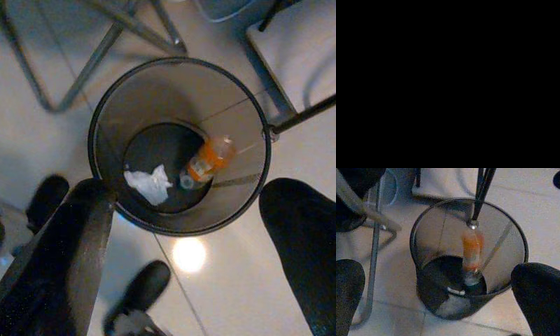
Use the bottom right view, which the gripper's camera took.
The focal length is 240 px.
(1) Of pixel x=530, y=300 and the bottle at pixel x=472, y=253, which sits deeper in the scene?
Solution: the bottle at pixel x=472, y=253
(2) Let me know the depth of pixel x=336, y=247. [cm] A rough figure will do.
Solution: 72 cm
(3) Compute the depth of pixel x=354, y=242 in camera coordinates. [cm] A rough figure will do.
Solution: 73 cm
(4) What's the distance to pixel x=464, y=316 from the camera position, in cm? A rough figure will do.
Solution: 66 cm
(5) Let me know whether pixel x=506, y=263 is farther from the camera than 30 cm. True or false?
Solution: true
